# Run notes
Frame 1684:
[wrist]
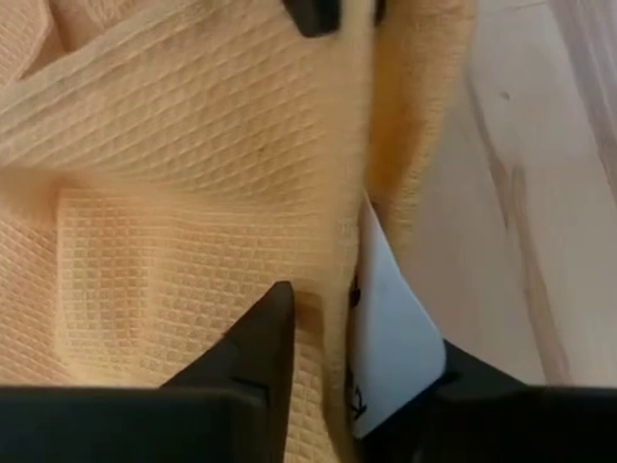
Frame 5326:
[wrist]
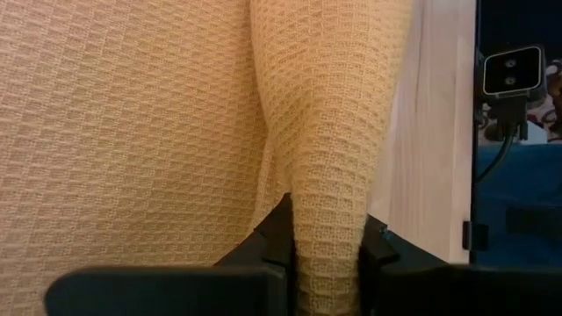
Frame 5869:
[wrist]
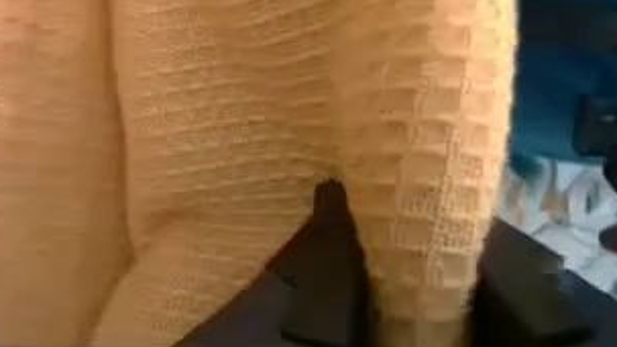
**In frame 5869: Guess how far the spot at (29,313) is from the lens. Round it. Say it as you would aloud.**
Eleven centimetres.

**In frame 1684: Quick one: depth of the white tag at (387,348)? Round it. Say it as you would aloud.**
Eight centimetres.

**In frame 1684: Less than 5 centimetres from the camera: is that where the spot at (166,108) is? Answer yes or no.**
No.

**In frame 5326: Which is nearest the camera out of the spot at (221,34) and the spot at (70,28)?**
The spot at (70,28).

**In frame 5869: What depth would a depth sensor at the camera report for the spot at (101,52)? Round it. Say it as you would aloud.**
Eleven centimetres.

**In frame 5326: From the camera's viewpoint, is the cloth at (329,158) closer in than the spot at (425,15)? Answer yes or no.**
Yes.

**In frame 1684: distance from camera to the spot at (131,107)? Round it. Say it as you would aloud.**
Ten centimetres.

